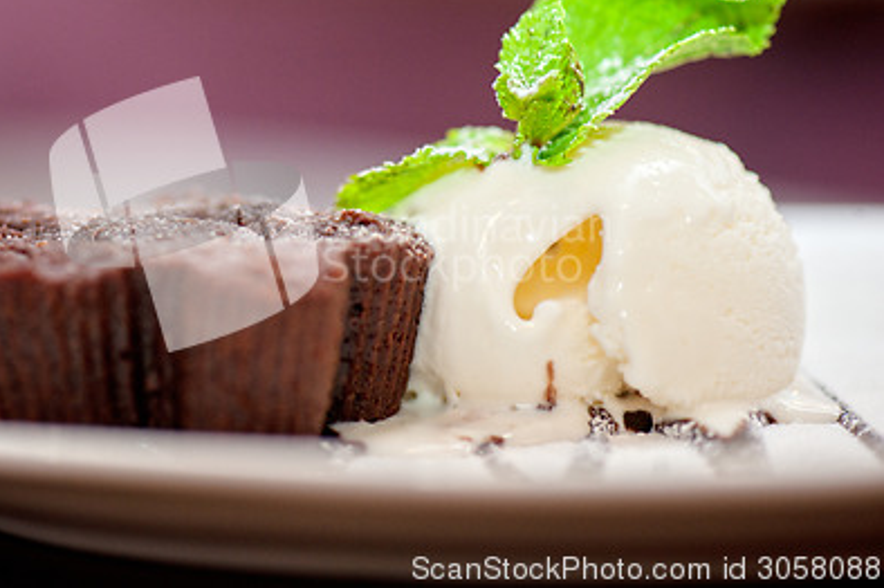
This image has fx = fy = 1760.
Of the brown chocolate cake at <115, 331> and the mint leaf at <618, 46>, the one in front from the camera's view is the brown chocolate cake.
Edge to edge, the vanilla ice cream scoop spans 0.056 meters.
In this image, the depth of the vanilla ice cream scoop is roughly 0.264 meters.
